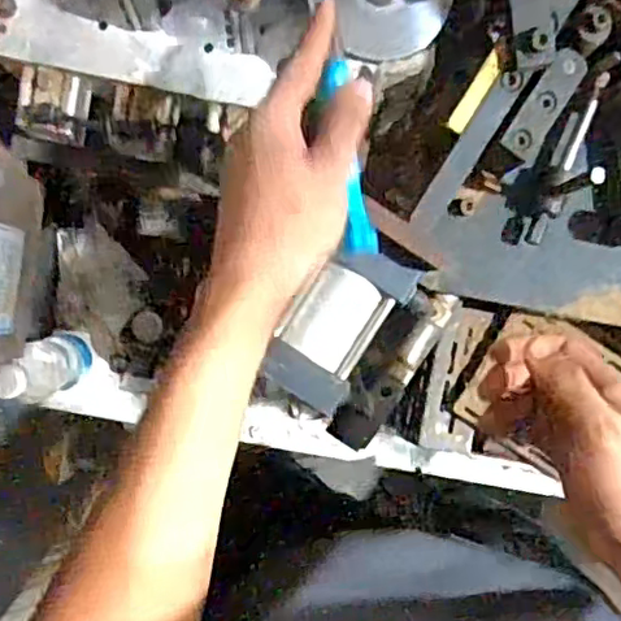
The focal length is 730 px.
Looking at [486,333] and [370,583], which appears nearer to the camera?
[370,583]

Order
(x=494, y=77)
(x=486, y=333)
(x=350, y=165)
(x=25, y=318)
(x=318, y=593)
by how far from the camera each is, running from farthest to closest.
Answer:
(x=25, y=318) → (x=486, y=333) → (x=494, y=77) → (x=350, y=165) → (x=318, y=593)

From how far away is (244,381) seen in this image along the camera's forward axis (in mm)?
412

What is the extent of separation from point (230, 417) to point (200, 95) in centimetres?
28.3

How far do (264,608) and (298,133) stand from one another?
0.26 metres

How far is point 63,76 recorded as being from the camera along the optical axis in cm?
58.6

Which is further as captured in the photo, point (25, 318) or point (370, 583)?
point (25, 318)

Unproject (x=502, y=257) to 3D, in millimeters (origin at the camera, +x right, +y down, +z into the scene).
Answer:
(146, -37, 573)

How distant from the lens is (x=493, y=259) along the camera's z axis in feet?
1.88

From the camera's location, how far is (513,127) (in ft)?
1.74

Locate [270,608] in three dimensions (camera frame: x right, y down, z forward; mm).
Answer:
(-21, 158, 368)

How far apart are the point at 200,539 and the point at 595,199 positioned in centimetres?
40.6

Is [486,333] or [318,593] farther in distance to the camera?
[486,333]

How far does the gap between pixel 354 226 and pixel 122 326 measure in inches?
17.67

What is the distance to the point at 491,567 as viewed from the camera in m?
0.40

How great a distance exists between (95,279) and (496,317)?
0.44 metres

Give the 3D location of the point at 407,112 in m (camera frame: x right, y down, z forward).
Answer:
(0.073, -0.146, 0.584)

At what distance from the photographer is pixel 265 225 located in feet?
1.33

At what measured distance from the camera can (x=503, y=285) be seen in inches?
22.61

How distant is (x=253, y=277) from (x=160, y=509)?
0.442 feet

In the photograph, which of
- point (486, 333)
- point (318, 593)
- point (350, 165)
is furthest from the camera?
point (486, 333)

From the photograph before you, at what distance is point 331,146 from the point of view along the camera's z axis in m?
0.41

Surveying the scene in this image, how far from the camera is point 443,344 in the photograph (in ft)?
2.13
